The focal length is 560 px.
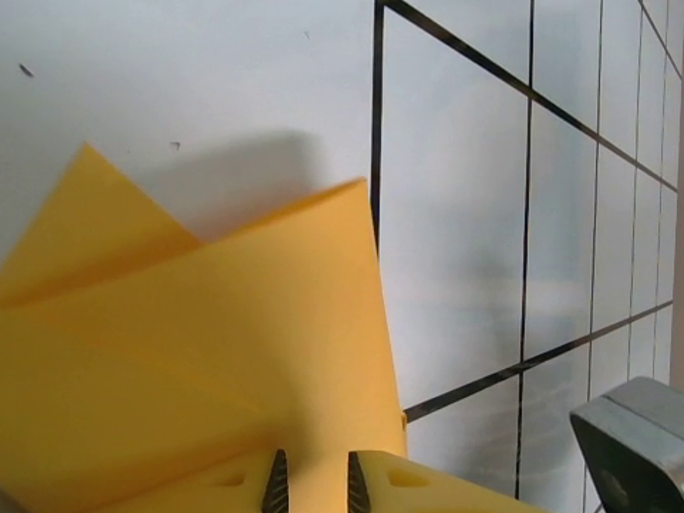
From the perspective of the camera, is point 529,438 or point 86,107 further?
point 529,438

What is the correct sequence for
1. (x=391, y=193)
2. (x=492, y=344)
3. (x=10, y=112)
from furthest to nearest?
(x=492, y=344)
(x=391, y=193)
(x=10, y=112)

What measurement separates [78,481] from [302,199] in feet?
0.203

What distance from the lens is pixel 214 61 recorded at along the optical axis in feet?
0.298

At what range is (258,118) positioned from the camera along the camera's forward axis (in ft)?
0.326

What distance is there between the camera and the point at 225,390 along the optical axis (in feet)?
0.303

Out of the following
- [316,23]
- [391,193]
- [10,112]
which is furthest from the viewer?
[391,193]

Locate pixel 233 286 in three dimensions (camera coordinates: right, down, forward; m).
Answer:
(-0.018, 0.005, 0.093)

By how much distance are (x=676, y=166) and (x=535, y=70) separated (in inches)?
14.75

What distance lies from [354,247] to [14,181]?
0.068 m

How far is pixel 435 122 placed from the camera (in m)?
0.152

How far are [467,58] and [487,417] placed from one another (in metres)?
0.112

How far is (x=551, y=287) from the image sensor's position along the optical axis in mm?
236

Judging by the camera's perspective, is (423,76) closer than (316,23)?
No

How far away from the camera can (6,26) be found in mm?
65

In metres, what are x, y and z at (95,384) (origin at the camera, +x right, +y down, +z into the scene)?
(-0.033, 0.017, 0.074)

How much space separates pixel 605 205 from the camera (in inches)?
12.07

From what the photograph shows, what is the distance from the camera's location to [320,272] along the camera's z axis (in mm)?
110

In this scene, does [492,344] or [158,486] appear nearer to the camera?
[158,486]

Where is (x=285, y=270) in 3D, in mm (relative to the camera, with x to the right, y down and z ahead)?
(-10, 3, 102)

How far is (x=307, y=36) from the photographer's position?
110mm

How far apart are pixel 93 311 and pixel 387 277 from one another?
75mm

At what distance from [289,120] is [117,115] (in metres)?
0.036
